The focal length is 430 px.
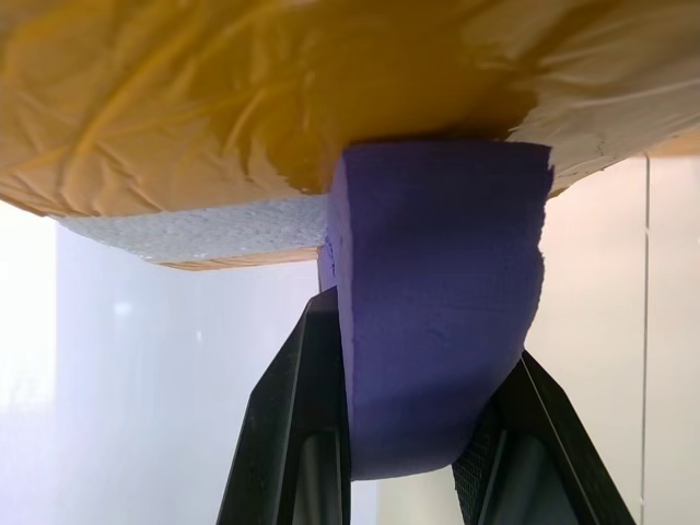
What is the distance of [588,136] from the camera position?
0.063m

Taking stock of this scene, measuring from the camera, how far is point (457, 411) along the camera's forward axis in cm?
6.5

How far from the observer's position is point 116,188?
0.066m

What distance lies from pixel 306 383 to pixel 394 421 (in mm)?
14

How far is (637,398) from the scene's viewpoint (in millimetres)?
291

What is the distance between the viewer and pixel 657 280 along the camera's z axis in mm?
278

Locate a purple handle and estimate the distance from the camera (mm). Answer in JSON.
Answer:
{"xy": [438, 275], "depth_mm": 56}

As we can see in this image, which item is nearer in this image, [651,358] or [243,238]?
[243,238]

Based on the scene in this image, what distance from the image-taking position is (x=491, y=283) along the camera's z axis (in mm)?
57

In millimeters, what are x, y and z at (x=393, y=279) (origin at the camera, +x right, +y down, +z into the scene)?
(6, 2, 56)

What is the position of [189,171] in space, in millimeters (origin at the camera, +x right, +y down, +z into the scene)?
(-23, -14, 62)

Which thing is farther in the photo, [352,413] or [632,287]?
[632,287]

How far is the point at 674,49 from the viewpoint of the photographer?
44mm

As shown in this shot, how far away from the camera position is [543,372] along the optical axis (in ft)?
0.236

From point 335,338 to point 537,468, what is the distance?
35 mm

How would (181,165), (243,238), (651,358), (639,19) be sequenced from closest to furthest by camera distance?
(639,19) → (181,165) → (243,238) → (651,358)
